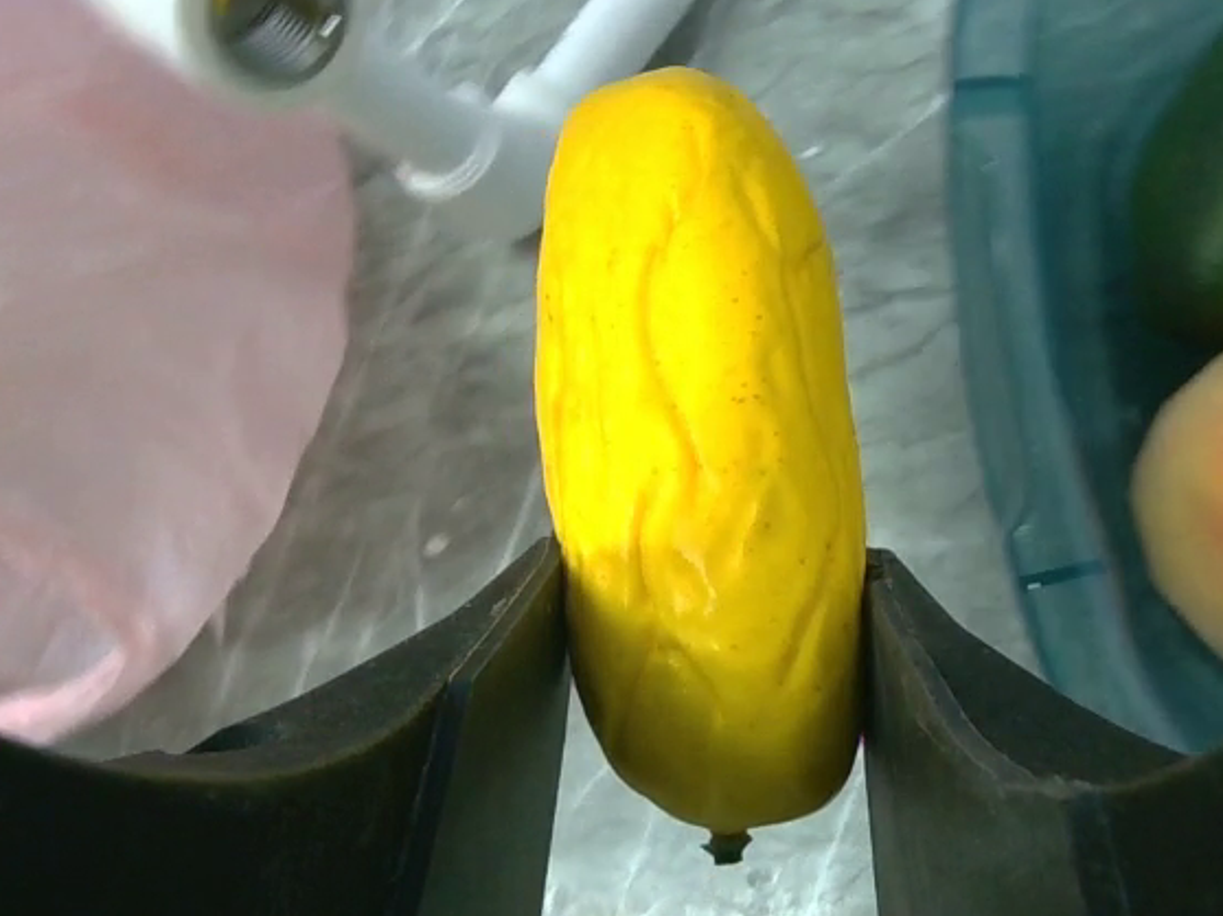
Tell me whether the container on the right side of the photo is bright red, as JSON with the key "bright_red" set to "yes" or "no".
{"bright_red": "no"}

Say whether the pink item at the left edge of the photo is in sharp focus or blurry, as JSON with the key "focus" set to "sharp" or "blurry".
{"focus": "blurry"}

What's the range from the camera to the yellow mango @ (698, 367)?
Maybe 12.6 centimeters.

Let's figure out how wide the yellow mango @ (698, 367) is.
Roughly 4.5 centimeters.

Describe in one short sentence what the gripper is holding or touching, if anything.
The gripper is holding a yellow, wrinkled, elongated fruit-like object with a short dark stem.

